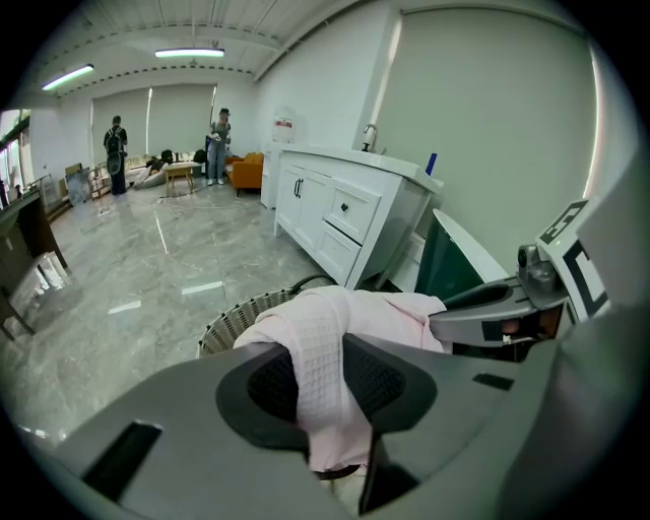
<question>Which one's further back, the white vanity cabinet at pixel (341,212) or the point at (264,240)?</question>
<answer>The point at (264,240).</answer>
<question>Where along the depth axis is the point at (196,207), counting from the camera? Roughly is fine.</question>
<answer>About 163 cm.</answer>
